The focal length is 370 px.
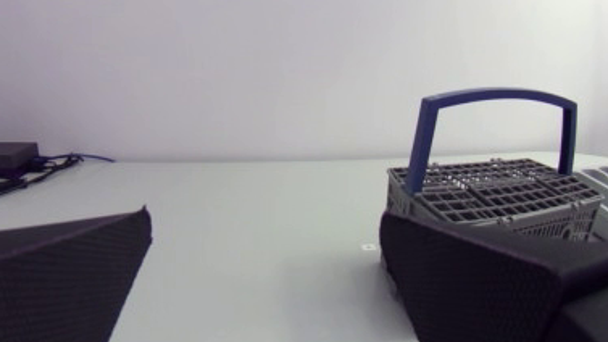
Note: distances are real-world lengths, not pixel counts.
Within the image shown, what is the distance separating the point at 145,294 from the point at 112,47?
0.59m

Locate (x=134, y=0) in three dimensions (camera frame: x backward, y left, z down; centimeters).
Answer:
(-66.6, 36.3, -36.4)

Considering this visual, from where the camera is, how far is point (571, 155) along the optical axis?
0.35 metres

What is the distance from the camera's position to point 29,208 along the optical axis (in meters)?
0.50

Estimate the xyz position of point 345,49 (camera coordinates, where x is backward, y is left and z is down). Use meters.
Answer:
(-0.763, -0.095, -0.263)

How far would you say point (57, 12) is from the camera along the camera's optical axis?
643 millimetres

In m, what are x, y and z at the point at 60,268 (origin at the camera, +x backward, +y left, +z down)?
(-0.060, 0.048, 0.021)

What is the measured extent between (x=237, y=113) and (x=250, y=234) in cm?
36.5

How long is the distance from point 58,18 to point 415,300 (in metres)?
0.90

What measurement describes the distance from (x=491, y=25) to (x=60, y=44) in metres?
1.05

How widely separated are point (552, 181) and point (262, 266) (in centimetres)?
34.9

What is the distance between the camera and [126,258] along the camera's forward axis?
3.46 inches

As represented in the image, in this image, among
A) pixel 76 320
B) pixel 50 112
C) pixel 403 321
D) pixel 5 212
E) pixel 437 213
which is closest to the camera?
pixel 76 320

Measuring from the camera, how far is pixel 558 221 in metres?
0.28

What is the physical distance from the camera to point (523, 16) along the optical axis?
785mm

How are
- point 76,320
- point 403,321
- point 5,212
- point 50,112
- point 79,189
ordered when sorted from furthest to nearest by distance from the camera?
point 50,112 → point 79,189 → point 5,212 → point 403,321 → point 76,320

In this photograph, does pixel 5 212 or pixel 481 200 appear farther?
pixel 5 212

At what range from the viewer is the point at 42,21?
2.114 ft

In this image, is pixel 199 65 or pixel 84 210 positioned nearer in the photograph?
pixel 84 210

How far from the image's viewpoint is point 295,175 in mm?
731

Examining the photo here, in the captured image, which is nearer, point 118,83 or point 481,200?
point 481,200

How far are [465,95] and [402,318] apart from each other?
0.22 meters

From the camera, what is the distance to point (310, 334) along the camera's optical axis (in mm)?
318
